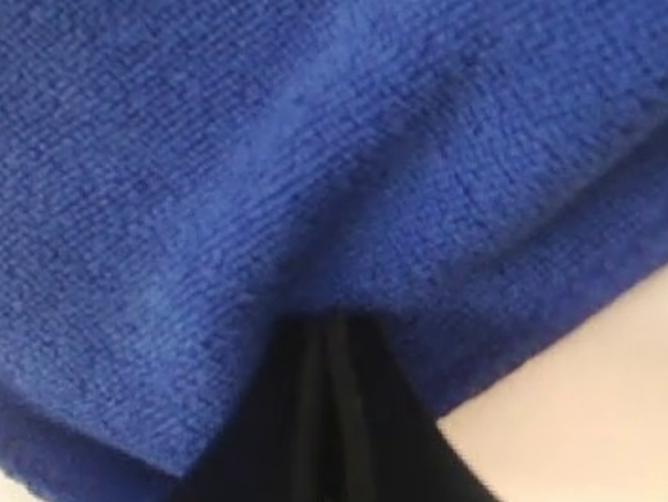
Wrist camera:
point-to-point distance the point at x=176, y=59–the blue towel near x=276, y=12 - 1.4 centimetres
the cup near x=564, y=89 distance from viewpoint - not in frame
